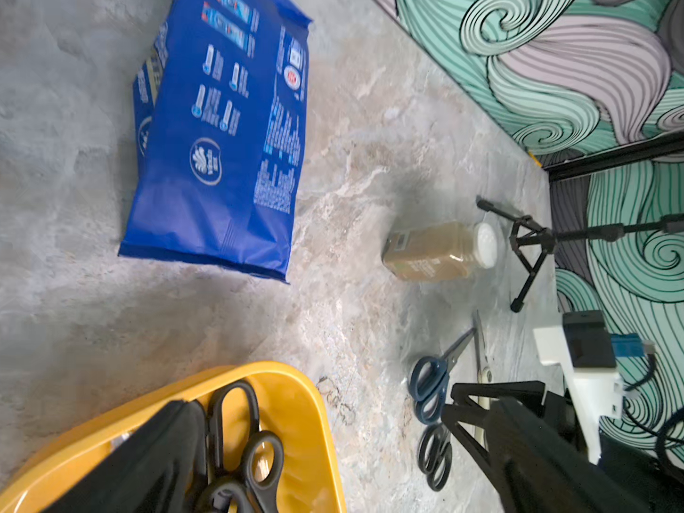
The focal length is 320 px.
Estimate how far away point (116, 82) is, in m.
0.20
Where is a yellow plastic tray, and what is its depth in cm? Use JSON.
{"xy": [292, 408], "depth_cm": 21.2}
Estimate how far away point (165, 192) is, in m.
0.19
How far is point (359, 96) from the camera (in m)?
0.36
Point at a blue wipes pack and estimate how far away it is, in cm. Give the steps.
Location: (220, 84)
Edges: (133, 99), (305, 120)
Size in the image = √((305 - 133)² + (120 - 99)²) = 173 px
Real size ≈ 11.9 cm
Distance = focal length × real size / size in the image = 320 × 11.9 / 173 = 22.0 cm
